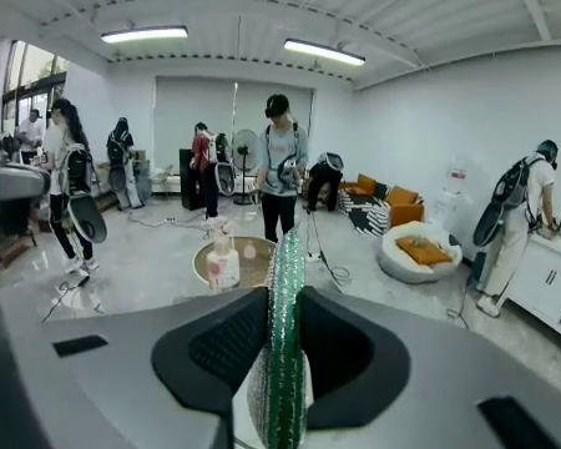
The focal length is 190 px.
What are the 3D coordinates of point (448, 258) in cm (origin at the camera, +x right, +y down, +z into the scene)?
(164.6, 39.6, 149.0)

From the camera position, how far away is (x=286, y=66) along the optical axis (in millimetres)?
3157

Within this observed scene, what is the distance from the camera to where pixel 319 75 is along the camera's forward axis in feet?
10.973

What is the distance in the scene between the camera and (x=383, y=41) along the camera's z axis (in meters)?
1.605

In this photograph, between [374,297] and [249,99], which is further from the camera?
[249,99]

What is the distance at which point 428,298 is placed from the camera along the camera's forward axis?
146.7cm

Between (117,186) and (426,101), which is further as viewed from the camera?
(117,186)

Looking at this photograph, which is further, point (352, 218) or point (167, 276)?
point (352, 218)

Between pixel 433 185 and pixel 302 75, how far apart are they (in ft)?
11.206

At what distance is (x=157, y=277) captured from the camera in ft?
5.392

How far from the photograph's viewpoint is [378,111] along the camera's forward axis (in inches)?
121.59

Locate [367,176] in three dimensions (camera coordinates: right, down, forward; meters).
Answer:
(1.796, -0.962, 3.561)

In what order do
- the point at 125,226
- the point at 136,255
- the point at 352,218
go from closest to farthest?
the point at 136,255, the point at 125,226, the point at 352,218

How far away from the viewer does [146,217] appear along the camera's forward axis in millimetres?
2731

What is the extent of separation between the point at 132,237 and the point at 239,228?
4.926 feet

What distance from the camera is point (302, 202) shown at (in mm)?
3912

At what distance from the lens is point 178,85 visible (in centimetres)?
307.0

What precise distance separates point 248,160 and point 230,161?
101.7 centimetres

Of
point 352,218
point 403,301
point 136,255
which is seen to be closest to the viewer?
point 403,301

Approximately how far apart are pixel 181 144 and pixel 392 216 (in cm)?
427.1

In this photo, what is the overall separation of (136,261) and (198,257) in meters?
1.159

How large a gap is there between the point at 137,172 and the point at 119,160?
0.619 meters

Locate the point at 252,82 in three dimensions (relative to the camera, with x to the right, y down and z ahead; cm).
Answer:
(-63.8, -302.4, 334.1)
